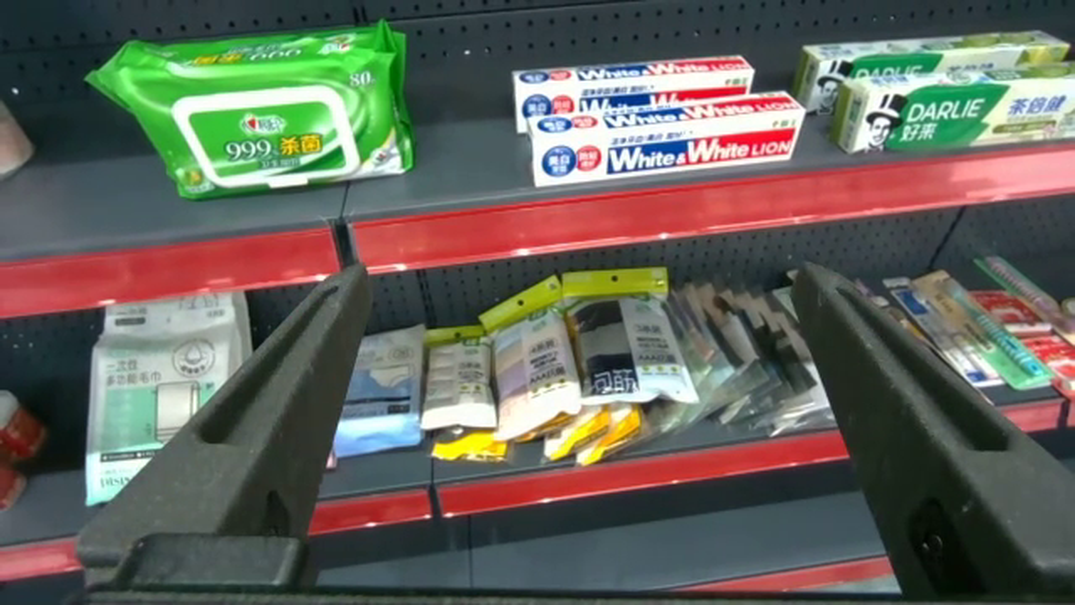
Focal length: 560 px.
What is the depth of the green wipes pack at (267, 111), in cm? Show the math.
Actual size: about 18.3 cm
Edge pixels: (140, 122), (403, 101)
Apparent size = sqrt((403 - 140)^2 + (122 - 101)^2) = 264 px
Distance = focal length * actual size / apparent size = 560 * 18.3 / 264 = 38.8 cm
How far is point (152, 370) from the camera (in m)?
0.713
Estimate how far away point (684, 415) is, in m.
0.685
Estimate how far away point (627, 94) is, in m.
0.479
